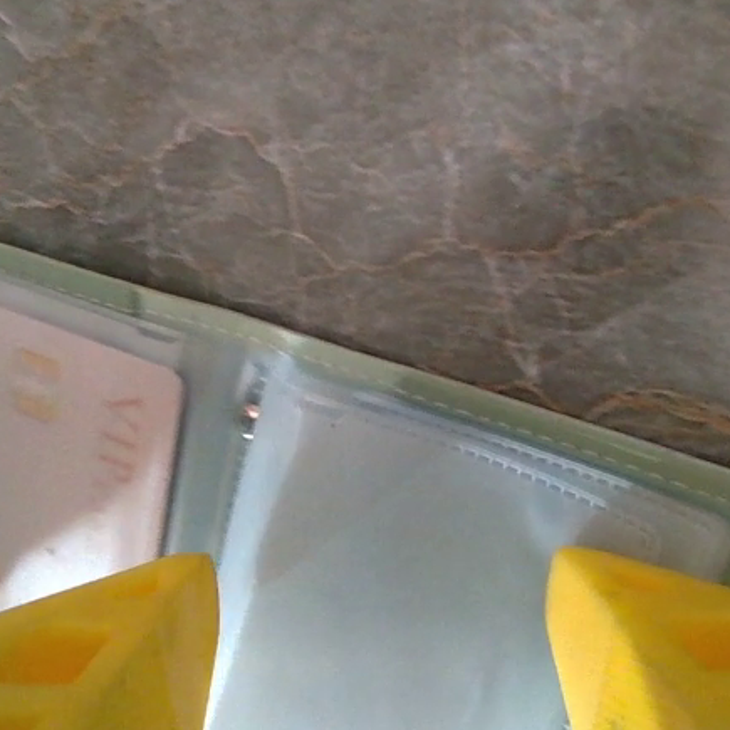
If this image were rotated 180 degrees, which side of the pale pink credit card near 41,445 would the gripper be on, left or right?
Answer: left
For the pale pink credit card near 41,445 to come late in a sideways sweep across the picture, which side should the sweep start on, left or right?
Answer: right
